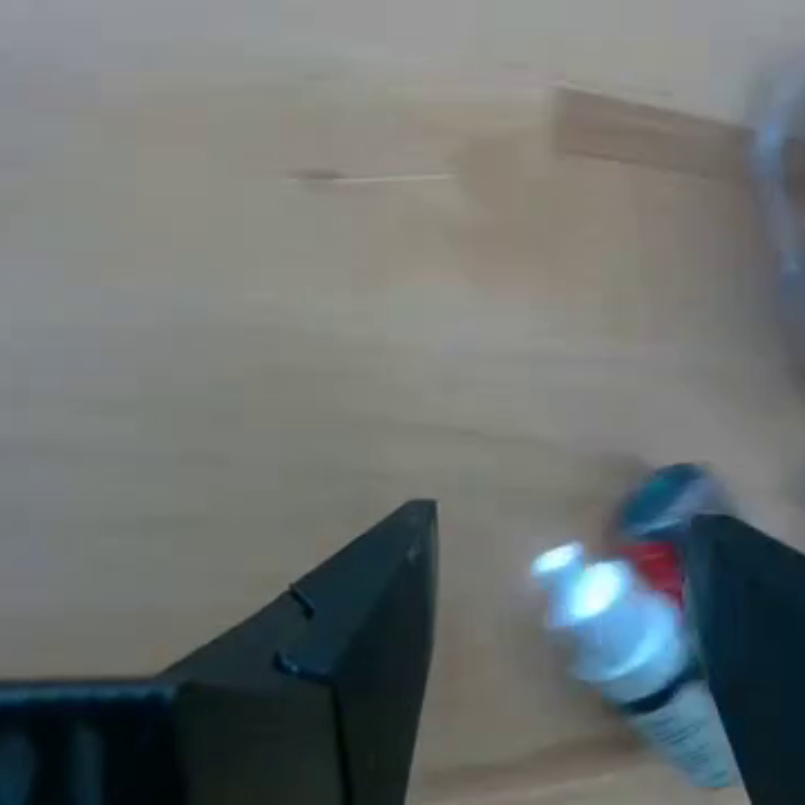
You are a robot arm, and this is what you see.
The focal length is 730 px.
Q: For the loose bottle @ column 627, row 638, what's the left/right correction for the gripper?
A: right 1.2 cm
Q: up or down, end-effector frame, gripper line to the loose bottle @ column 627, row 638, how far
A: down 2.3 cm
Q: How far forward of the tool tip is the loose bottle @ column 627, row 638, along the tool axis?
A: 0.7 cm
